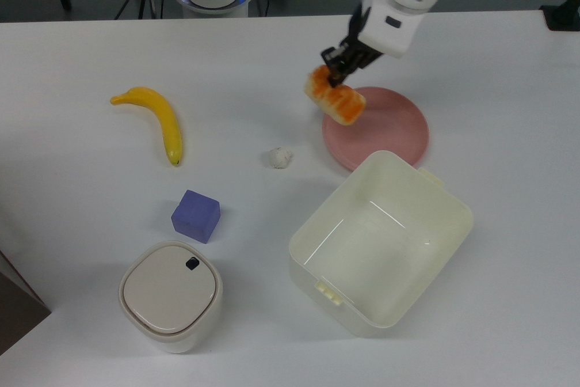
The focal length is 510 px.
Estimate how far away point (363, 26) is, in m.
0.660
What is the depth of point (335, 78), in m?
0.843
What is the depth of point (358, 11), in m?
0.718
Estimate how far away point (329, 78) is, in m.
0.856
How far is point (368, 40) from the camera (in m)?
0.661
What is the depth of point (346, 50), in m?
0.756
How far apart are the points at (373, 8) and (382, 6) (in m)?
0.012
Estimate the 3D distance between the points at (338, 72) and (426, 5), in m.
0.183
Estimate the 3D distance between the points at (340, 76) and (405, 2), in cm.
19.7
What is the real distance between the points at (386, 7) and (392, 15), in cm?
1.2
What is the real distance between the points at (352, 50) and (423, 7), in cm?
12.9
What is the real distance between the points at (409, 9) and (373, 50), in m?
0.092
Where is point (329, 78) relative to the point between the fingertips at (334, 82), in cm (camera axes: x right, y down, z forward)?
-0.9, -0.2, -1.5
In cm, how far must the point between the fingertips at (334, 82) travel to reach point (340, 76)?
4.2
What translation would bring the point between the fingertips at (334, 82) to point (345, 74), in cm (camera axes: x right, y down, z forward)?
1.2, -0.2, -4.5
